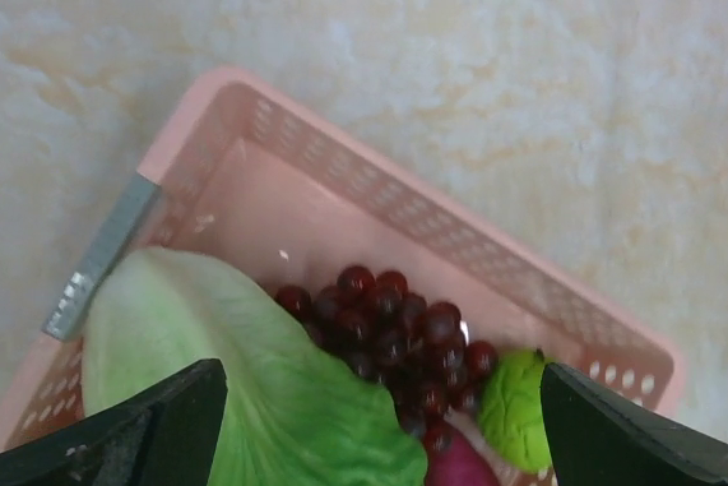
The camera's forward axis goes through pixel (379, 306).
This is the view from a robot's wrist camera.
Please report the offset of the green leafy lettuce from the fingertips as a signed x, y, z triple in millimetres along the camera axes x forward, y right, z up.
(59, -22, -41)
